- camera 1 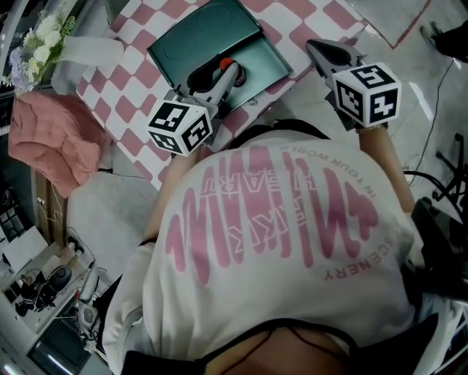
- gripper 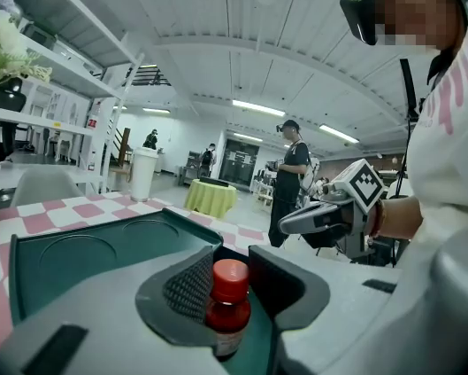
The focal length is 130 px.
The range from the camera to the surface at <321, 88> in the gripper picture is 1.96 m.
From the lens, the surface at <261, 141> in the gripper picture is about 4.64 m away.
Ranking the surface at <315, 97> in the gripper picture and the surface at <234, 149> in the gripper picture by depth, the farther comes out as the surface at <234, 149> in the gripper picture.
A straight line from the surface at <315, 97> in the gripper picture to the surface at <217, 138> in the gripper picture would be 3.08 m long.
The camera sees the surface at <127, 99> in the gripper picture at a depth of 3.85 m.
